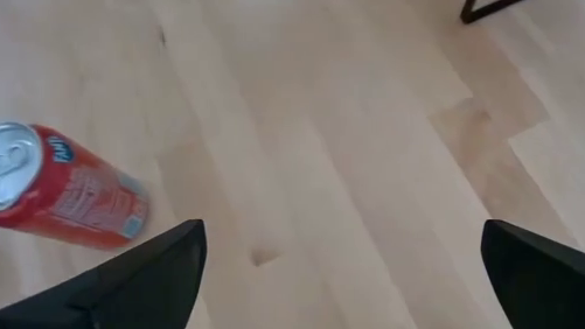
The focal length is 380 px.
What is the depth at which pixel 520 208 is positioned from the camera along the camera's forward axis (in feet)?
0.962

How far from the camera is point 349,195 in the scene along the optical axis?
12.41 inches

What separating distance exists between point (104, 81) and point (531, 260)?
404 millimetres

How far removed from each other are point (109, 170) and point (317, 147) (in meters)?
0.164

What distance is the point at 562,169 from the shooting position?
0.300m

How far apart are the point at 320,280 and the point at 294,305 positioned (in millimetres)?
27

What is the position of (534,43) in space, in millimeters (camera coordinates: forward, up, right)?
(345, 113, 225)

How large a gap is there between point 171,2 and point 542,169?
15.58 inches

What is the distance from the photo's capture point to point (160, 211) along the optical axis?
1.089 feet

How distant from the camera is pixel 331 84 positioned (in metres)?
0.356

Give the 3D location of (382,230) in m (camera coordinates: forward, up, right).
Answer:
(0.301, -0.053, 0.072)

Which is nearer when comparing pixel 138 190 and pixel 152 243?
pixel 152 243

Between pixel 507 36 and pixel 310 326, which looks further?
pixel 507 36

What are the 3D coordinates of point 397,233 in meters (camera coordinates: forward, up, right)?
(0.299, -0.056, 0.084)

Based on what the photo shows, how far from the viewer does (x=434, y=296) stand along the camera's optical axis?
0.278m

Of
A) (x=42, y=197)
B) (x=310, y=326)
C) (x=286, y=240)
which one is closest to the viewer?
(x=42, y=197)

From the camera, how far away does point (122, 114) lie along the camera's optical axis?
37.4 centimetres

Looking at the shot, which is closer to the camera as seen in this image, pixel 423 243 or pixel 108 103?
pixel 423 243

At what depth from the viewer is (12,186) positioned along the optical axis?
0.719 ft

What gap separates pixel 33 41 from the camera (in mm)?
423

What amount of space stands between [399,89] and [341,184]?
4.17 inches

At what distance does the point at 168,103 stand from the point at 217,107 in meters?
0.049

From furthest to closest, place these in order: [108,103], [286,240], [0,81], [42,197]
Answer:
[0,81], [108,103], [286,240], [42,197]
